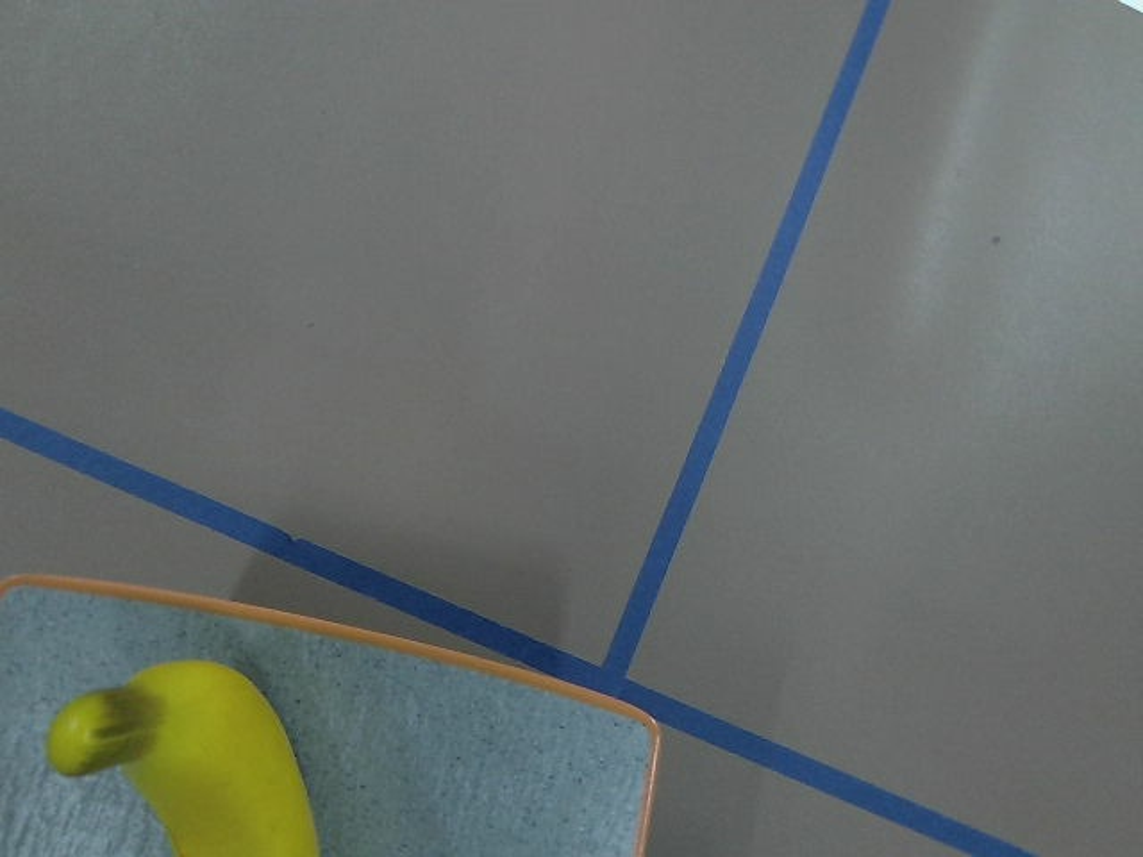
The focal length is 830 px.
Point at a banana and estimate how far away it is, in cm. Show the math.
Location: (197, 740)
Edge pixels: (49, 758), (293, 758)
Apparent size = 293 - 49 = 244 px
Actual size: about 6.4 cm
Depth = focal length * actual size / apparent size = 830 * 6.4 / 244 = 21.8 cm
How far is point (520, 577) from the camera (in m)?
0.328
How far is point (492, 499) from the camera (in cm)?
33.2
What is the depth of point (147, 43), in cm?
34.5
